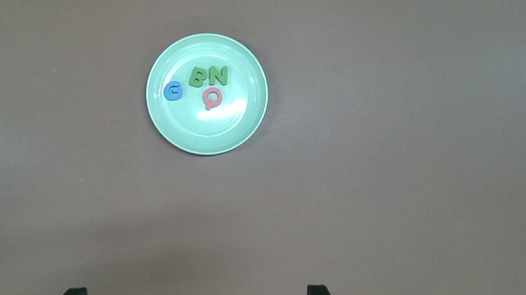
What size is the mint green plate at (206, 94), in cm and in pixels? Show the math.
Actual span ≈ 19.7 cm
Opposite edges: (164, 136), (249, 52)
Span in pixels = √((249 - 164)² + (136 - 52)²) = 120 px
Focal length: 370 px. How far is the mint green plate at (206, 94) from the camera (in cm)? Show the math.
Distance from the camera = focal length × actual span / span in pixels = 370 × 19.7 / 120 = 60.7 cm
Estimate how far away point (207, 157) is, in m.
0.628
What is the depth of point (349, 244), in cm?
63.0
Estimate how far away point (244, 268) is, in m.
0.627
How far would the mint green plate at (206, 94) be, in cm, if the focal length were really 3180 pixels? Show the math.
Distance from the camera = focal length × actual span / span in pixels = 3180 × 19.7 / 120 = 522.0 cm
